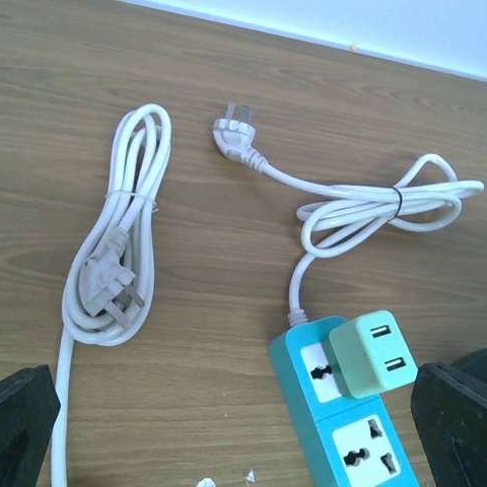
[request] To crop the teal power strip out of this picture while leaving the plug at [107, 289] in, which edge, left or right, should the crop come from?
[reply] Right.
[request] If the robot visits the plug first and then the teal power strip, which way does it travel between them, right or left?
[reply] Right.
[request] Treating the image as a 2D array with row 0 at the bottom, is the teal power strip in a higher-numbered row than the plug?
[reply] No.
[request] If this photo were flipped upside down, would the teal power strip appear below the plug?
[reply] No.
